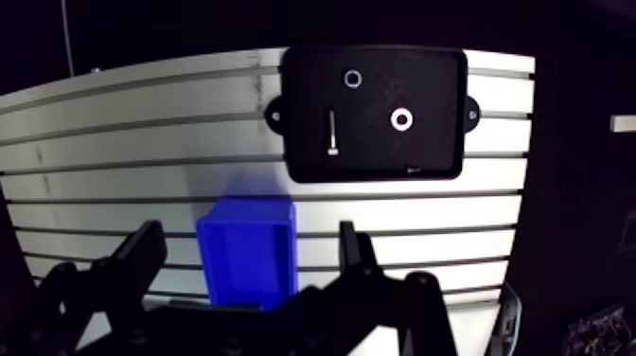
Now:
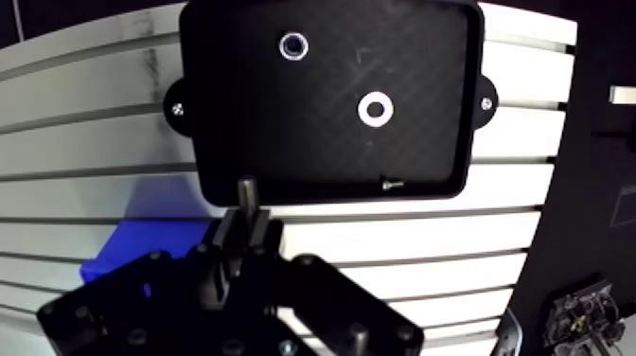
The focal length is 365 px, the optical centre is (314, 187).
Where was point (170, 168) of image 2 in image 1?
[263, 158]
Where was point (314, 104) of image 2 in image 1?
[364, 116]
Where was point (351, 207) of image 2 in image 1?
[386, 188]
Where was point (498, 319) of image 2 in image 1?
[499, 289]
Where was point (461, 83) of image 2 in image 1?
[455, 102]
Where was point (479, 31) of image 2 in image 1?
[465, 68]
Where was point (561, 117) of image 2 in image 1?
[529, 124]
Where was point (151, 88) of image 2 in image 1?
[256, 102]
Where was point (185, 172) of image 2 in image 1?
[273, 162]
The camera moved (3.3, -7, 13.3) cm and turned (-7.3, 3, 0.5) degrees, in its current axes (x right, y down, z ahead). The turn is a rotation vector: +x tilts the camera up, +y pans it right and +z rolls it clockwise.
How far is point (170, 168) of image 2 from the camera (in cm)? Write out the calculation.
In image 1: (263, 158)
Lens distortion: too large to triangulate
Depth by eye ≈ 27.2 cm
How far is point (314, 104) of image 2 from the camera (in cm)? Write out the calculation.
In image 1: (364, 116)
Lens distortion: small
Corrected for the turn = (364, 116) rotated by (7.3, -3, -0.5) degrees = (345, 66)
Shift in y = 66 − 104 = -38 px
Pixels from centre = 66 − 187 = -121 px
Depth = (focal length × move down − pixels from centre × move ahead) ÷ shift = (365 × (-7) − (-121) × 13.3) ÷ (-38) = (-2555 − (-1609.3)) ÷ (-38) = -945.7 ÷ (-38) = 24.9 cm
